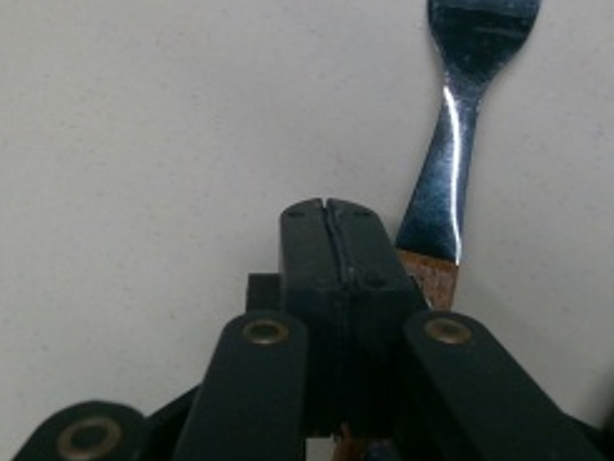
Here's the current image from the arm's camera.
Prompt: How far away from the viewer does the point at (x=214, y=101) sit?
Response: 12.1 cm

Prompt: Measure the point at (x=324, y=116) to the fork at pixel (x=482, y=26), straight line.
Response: 4.0 cm

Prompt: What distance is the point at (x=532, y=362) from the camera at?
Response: 10.8 cm

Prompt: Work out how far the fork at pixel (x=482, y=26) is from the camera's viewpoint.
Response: 12.0 cm

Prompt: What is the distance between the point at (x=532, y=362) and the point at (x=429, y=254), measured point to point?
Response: 2.8 cm

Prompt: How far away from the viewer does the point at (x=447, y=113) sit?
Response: 11.7 cm

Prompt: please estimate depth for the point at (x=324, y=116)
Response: 11.9 cm

